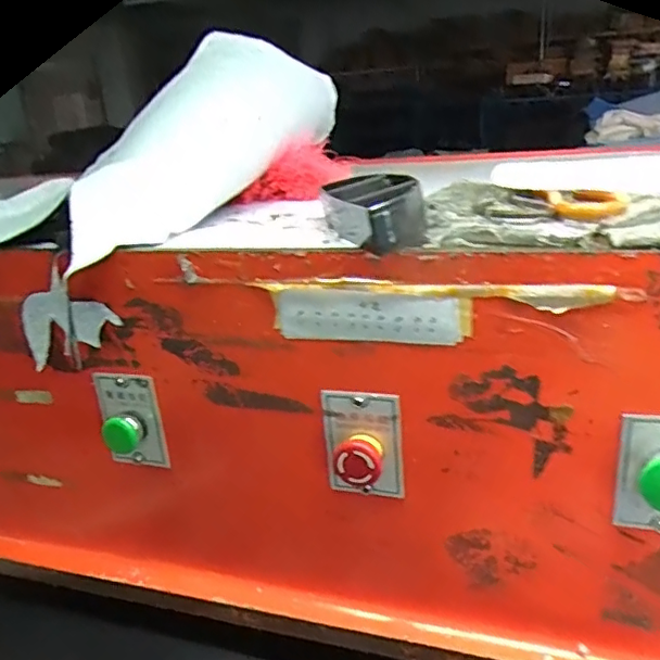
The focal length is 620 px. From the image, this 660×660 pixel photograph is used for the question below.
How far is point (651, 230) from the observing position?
368 millimetres

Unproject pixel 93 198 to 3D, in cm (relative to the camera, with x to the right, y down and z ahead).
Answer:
(-18.3, -10.2, 47.8)

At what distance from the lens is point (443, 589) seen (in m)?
0.522

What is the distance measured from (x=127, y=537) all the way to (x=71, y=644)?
235 millimetres

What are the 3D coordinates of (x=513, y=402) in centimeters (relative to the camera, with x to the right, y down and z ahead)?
(12.8, 5.0, 42.9)

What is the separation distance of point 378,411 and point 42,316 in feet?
0.922

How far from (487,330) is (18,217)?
471mm

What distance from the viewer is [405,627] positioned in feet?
1.716

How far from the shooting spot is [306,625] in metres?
0.544

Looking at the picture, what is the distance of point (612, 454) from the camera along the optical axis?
421mm

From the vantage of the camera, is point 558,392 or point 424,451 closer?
point 558,392

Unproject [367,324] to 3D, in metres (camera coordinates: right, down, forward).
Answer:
(0.027, -0.004, 0.440)

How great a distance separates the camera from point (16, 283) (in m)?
0.556

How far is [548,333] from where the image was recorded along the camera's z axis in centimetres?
40.4

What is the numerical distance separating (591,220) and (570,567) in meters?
0.260

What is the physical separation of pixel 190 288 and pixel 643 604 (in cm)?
41.5

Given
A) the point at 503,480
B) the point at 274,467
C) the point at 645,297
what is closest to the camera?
the point at 645,297

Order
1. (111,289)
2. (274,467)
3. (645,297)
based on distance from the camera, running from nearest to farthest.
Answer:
(645,297)
(111,289)
(274,467)

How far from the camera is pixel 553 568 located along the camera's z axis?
1.550 ft

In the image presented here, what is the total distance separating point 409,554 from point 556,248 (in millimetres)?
282

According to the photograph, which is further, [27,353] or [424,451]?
[27,353]

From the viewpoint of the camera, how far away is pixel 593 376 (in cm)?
40.7

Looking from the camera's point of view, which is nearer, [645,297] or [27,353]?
[645,297]
